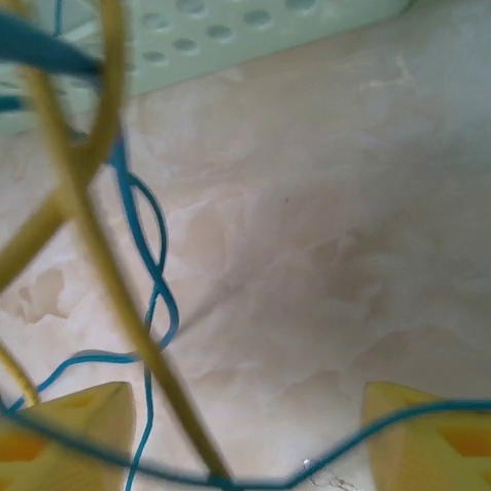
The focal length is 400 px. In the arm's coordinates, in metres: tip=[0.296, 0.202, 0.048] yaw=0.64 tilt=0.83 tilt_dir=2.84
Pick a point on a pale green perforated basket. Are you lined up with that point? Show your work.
Pale green perforated basket: at (183, 40)
Where the gripper would land, going straight down: (316, 382)
Error right in the picture ≈ -0.031 m
Error up in the picture ≈ 0.114 m
Picture right, in the arm's axes = (cos(yaw), sin(yaw)) = (cos(0.64), sin(0.64)) = (0.802, 0.597)
Picture up, in the arm's axes = (-sin(yaw), cos(yaw)) = (-0.597, 0.802)
Move = error right × picture right + error up × picture up = -0.031 × (0.802, 0.597) + 0.114 × (-0.597, 0.802) = (-0.093, 0.073) m
Goal = tip + move = (0.296, 0.202) + (-0.093, 0.073) = (0.203, 0.275) m
Distance to move = √((-0.093)² + 0.073²) = 0.118 m
Lined up (within 0.02 m)? 0.118 ≥ 0.02, so no
